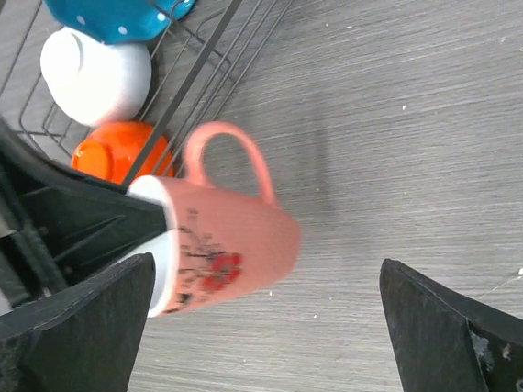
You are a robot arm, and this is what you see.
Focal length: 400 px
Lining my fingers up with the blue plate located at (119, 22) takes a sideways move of 14.6 centimetres to the left.
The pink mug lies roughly 7.8 centimetres from the fingertips.
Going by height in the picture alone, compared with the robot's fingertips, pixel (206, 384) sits lower.
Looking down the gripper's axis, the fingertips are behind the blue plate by 30.9 centimetres.
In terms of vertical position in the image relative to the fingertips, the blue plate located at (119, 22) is further up.
